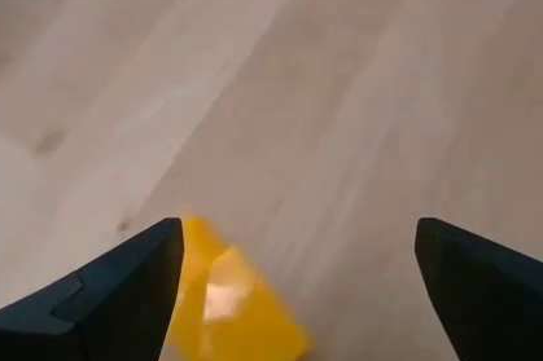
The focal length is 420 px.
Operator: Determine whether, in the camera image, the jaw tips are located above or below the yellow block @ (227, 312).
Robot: Above
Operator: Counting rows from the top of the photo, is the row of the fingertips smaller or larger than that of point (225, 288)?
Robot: Smaller
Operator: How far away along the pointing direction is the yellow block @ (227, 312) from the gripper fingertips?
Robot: Roughly 0.4 inches
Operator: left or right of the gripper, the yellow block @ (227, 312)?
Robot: Left
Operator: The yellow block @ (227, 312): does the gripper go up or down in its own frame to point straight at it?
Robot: Down
